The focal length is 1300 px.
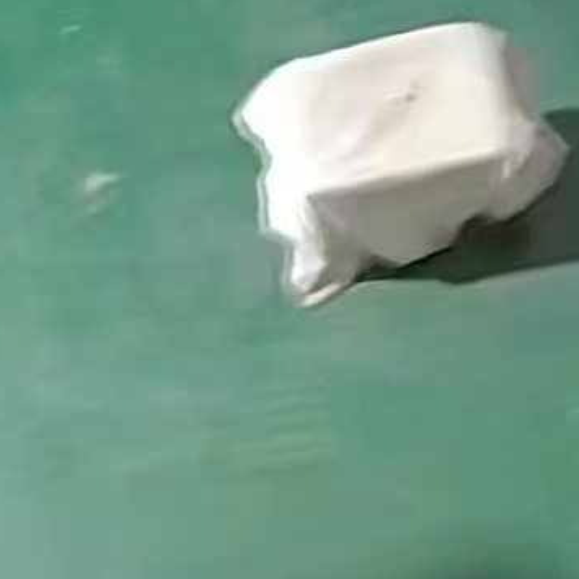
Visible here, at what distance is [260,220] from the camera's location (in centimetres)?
150.9

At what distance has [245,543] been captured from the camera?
131.8 centimetres

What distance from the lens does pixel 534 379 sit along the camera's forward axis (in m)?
1.358

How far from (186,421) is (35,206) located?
356mm

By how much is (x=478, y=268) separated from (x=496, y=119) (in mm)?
209

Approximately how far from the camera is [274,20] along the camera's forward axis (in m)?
1.744

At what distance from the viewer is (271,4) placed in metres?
1.753

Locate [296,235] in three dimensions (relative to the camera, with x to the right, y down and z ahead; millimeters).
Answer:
(8, -59, 1442)

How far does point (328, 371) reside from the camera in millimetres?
1422

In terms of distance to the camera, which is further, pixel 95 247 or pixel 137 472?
pixel 95 247

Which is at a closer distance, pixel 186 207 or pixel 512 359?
pixel 512 359

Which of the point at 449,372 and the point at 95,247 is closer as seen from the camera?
the point at 449,372

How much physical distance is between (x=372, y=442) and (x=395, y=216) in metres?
0.238

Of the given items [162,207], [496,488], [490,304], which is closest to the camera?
[496,488]

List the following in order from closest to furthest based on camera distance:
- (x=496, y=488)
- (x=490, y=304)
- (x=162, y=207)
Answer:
(x=496, y=488), (x=490, y=304), (x=162, y=207)

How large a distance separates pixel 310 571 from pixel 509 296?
37.9cm

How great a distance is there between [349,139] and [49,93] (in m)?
0.507

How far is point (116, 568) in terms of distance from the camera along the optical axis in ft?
4.323

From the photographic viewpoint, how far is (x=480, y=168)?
1327mm

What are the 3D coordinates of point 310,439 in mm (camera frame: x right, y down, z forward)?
(23, 158, 1381)

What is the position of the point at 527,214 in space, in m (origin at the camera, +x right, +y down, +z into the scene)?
(0.267, -0.084, 1.443)

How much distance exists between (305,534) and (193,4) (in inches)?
30.94

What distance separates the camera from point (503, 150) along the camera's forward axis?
132.0 cm
